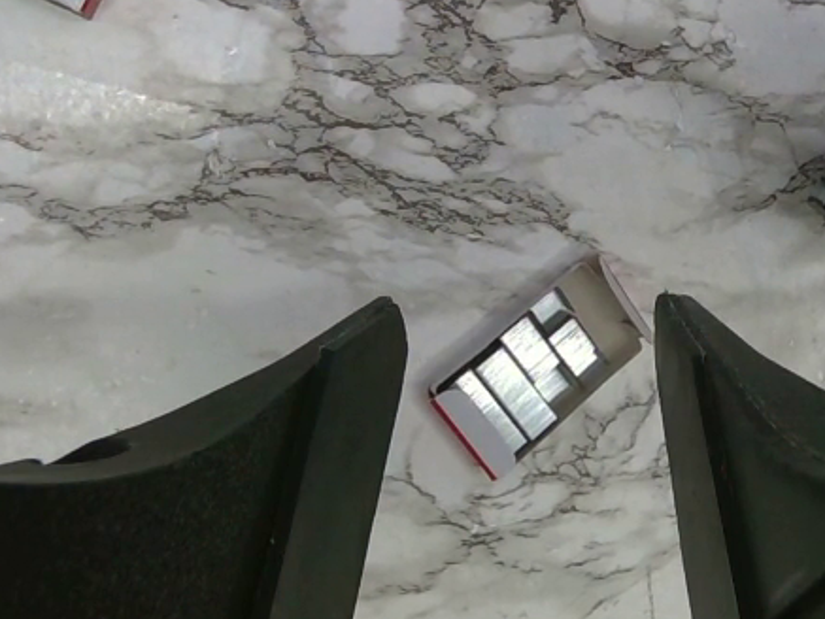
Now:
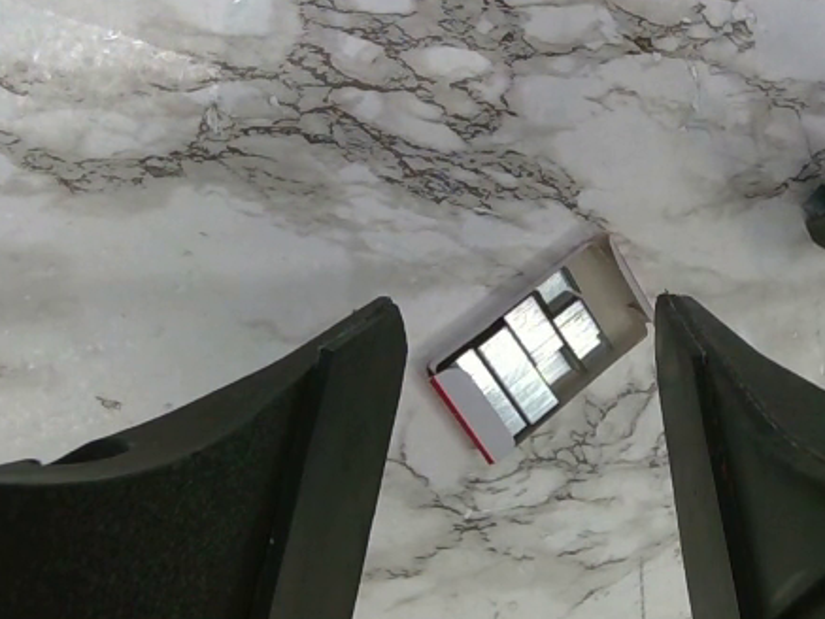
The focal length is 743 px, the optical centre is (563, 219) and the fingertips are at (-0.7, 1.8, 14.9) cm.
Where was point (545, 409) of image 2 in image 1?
[544, 425]
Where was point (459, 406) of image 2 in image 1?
[460, 425]
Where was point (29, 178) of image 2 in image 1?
[46, 227]
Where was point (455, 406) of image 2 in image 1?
[457, 426]
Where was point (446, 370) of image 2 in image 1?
[446, 391]
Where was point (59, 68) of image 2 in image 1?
[70, 124]
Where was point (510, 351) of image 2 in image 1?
[508, 371]
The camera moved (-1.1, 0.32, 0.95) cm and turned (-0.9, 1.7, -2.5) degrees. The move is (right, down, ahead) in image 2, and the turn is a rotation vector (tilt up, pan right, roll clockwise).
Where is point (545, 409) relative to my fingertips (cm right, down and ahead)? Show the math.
In image 1: (544, 425)
Lens distortion: small
Without the rotation = (544, 425) rotated by (0.9, -1.7, 2.5) degrees = (513, 411)
Disparity in x = 513 − 545 = -32 px
Pixels from centre = 513 − 563 = -50 px
Depth = (focal length × move right − pixels from centre × move ahead) / disparity = (743 × (-1.1) − (-50) × 0.95) / (-32) = (-817.3 − (-47.5)) / (-32) = -769.8 / (-32) = 24.1 cm
Right of the camera = (x − centre x) × depth / focal length = (545 − 563) × 24.1 / 743 = -0.6 cm
Down from the camera = (y − centre y) × depth / focal length = (409 − 219) × 24.1 / 743 = 6.2 cm
From the fingertips = (right, down, depth) − fingertips = (-0.6, 6.2, 24.1) − (-0.7, 1.8, 14.9) = (0.1, 4.4, 9.2) cm
Between the fingers? no
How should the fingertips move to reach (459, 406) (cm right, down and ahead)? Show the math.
In image 1: (460, 425)
Lens distortion: small
Without the rotation = (460, 425) rotated by (0.9, -1.7, 2.5) degrees = (429, 408)
Disparity in x = 429 − 459 = -30 px
Pixels from centre = 429 − 563 = -134 px
Depth = (focal length × move right − pixels from centre × move ahead) / disparity = (743 × (-1.1) − (-134) × 0.95) / (-30) = (-817.3 − (-127.3)) / (-30) = -690 / (-30) = 23.0 cm
Right of the camera = (x − centre x) × depth / focal length = (459 − 563) × 23.0 / 743 = -3.2 cm
Down from the camera = (y − centre y) × depth / focal length = (406 − 219) × 23.0 / 743 = 5.8 cm
From the fingertips = (right, down, depth) − fingertips = (-3.2, 5.8, 23.0) − (-0.7, 1.8, 14.9) = (-2.5, 4.0, 8.1) cm
Between the fingers? no
